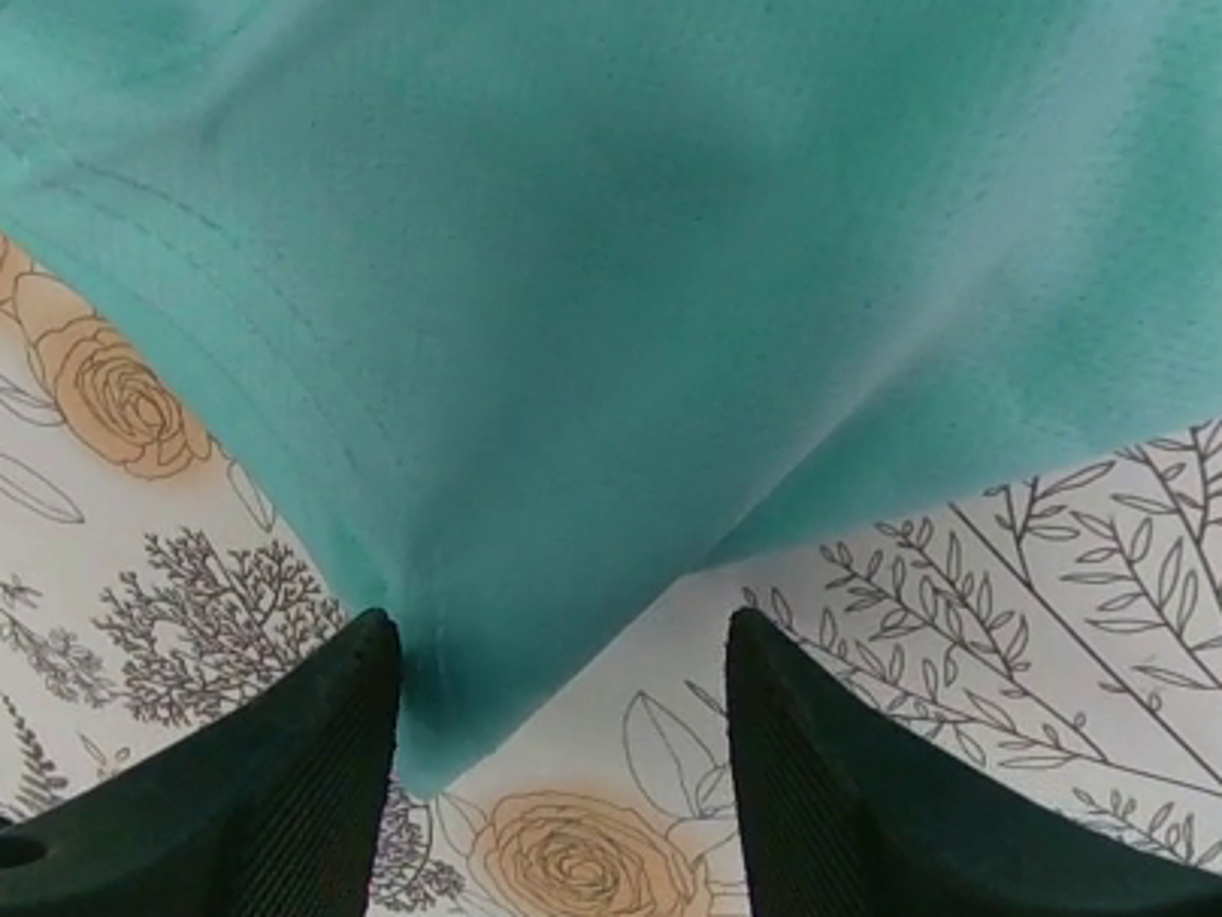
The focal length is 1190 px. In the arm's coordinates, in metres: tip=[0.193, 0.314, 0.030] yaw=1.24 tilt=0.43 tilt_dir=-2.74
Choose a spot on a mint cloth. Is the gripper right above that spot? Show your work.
Mint cloth: at (633, 161)
Going straight down, the gripper lands at: (558, 632)
Gap right in the image: about 0.008 m
Gap up in the image: about 0.060 m
Image right, in the arm's axes = (cos(yaw), sin(yaw)) = (cos(1.24), sin(1.24)) = (0.325, 0.946)
Image up, in the arm's axes = (-sin(yaw), cos(yaw)) = (-0.946, 0.325)
Move = gap right * image right + gap up * image up = 0.008 * (0.325, 0.946) + 0.060 * (-0.946, 0.325) = (-0.054, 0.027) m
New position = tip + move = (0.193, 0.314) + (-0.054, 0.027) = (0.139, 0.341) m
Distance to move = sqrt((-0.054)^2 + 0.027^2) = 0.060 m
Lined up (within 0.02 m)? 0.060 >= 0.02, so no
